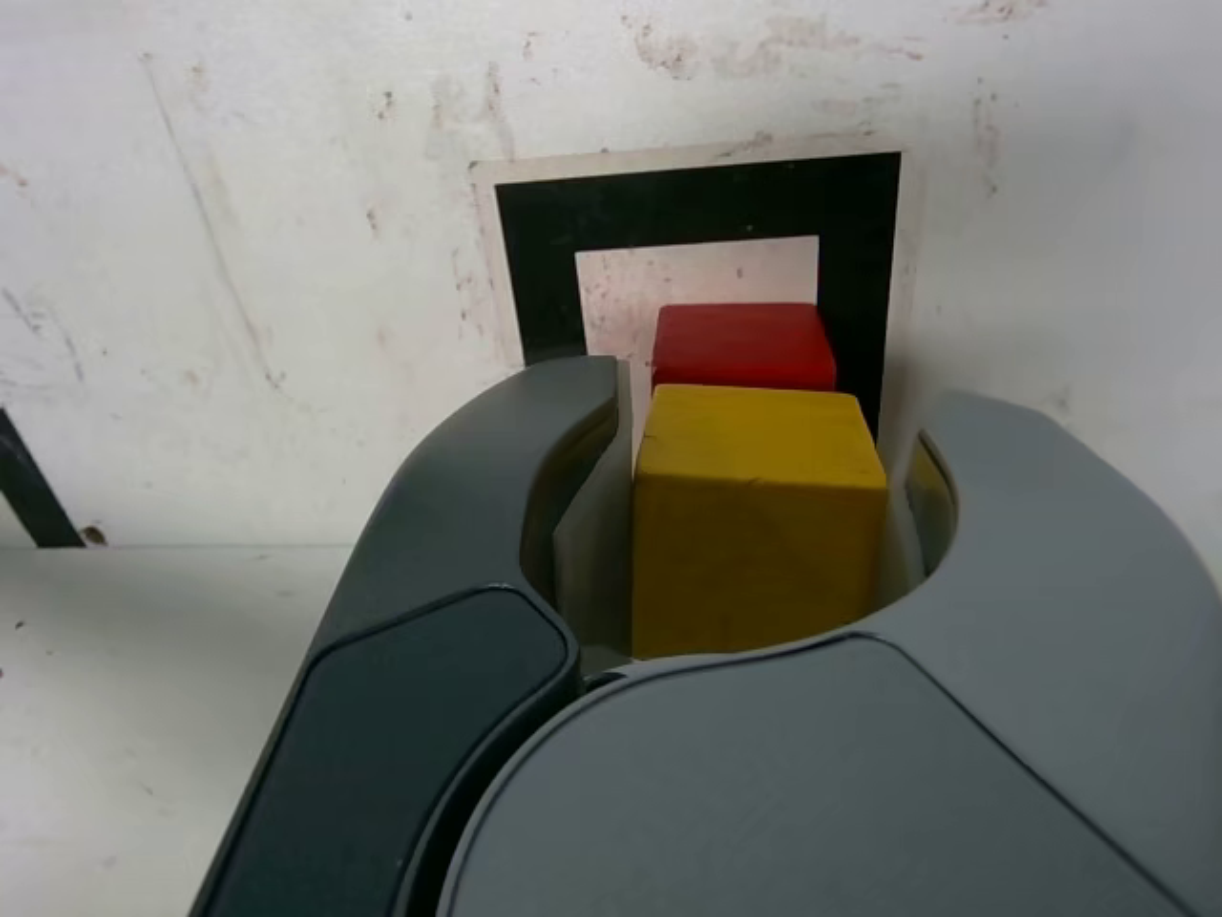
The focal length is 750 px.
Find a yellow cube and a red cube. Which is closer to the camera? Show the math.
Yellow cube: pixel (757, 516), depth: about 11.3 cm
Red cube: pixel (745, 348), depth: about 16.7 cm
Comparison: 11.3 < 16.7
Answer: yellow cube
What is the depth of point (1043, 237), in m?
0.179
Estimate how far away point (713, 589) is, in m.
0.118
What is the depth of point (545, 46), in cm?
16.7
